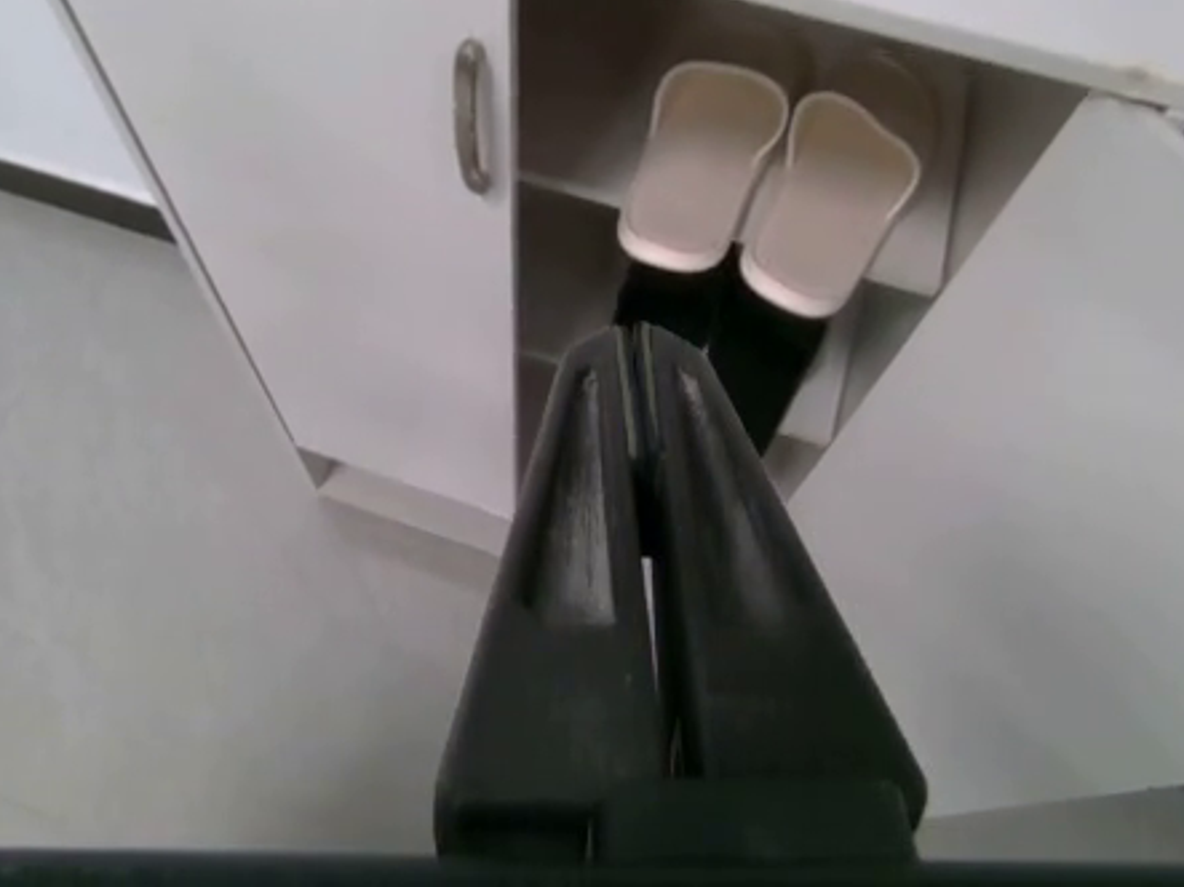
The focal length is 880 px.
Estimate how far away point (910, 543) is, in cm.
65.1
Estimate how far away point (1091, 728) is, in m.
0.544
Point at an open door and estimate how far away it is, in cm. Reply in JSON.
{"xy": [1110, 484], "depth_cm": 45.9}
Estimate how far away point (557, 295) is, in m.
0.869
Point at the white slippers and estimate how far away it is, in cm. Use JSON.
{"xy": [760, 166], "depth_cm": 62.3}
